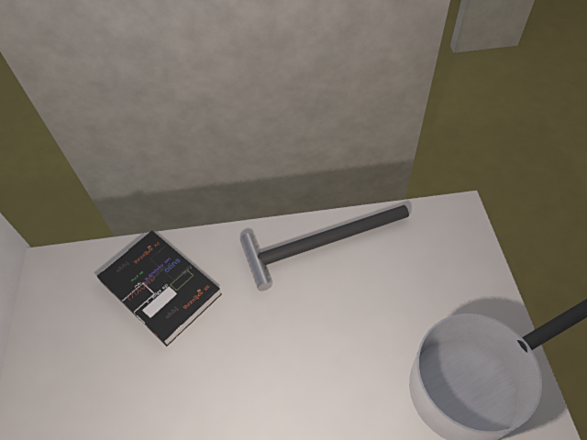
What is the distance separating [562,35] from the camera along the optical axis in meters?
2.461

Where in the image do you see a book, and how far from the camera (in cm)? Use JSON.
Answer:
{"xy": [160, 287], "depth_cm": 89.7}

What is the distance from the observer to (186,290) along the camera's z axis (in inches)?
35.09

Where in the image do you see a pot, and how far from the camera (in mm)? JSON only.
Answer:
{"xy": [481, 374], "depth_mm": 805}

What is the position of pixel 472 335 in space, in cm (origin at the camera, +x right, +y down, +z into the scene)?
(28.5, 18.3, 81.5)

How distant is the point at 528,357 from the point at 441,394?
0.465ft

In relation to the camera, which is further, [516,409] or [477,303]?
[477,303]

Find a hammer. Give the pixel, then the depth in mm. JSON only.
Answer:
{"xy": [311, 243], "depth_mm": 932}

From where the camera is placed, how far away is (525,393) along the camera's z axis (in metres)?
0.753

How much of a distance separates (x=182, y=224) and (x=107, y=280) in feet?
2.215

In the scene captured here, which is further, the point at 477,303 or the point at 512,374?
the point at 477,303

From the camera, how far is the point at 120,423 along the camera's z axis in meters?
0.791

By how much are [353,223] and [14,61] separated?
759 mm

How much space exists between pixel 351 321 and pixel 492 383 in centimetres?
23.8

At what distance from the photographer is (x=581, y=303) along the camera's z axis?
29.57 inches

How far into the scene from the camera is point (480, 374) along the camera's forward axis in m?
0.805

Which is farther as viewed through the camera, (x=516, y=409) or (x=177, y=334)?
(x=177, y=334)

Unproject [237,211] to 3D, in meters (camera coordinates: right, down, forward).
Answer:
(-0.171, -0.026, 1.557)

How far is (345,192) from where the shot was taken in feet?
5.084

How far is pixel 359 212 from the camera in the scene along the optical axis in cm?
99.5
